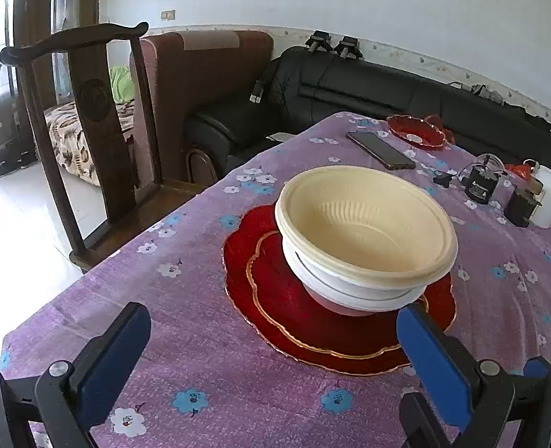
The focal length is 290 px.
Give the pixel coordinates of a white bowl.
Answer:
(351, 290)

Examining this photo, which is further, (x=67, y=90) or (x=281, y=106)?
(x=67, y=90)

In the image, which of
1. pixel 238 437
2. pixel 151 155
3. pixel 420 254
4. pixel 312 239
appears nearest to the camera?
pixel 238 437

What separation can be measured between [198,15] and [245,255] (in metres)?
2.352

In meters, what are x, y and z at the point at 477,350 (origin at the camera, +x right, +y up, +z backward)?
(0.197, -0.125, -0.216)

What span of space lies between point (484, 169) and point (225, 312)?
51.6cm

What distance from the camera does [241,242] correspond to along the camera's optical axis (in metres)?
0.253

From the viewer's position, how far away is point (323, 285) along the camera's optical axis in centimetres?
20.5

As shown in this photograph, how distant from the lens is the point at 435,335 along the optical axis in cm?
8.3

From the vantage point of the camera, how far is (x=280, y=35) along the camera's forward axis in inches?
65.95

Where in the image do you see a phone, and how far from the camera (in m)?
(379, 149), 0.553 m

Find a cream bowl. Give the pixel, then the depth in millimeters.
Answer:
(364, 226), 278 millimeters

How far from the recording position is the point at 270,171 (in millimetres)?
419

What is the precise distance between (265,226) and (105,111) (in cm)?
58.8

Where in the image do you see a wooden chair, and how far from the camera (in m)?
(84, 126), 0.553 m

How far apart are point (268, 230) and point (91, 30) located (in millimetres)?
645

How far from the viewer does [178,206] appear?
0.816m

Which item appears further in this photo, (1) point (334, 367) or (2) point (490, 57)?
(2) point (490, 57)

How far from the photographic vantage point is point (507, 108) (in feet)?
3.900

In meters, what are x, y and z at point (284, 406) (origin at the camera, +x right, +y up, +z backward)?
(0.006, -0.126, -0.174)

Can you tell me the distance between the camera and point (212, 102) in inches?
56.16

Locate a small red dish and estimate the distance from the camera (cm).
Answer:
(415, 131), 67.9 cm
